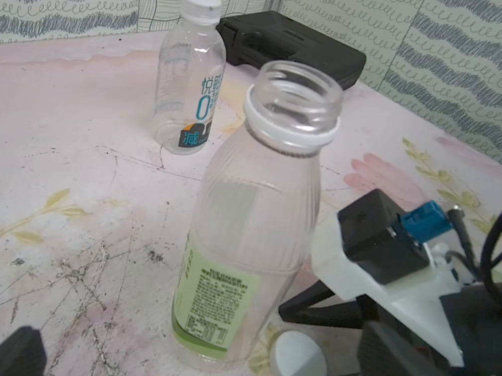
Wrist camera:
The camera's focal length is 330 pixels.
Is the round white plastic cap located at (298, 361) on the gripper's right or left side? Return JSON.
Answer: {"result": "right"}
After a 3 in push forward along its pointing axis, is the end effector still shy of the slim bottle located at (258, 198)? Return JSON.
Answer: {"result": false}
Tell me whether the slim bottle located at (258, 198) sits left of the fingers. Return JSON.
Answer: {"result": false}
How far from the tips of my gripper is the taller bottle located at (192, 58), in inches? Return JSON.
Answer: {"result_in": 11.2}
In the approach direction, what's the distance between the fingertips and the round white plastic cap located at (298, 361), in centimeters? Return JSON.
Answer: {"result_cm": 9.5}
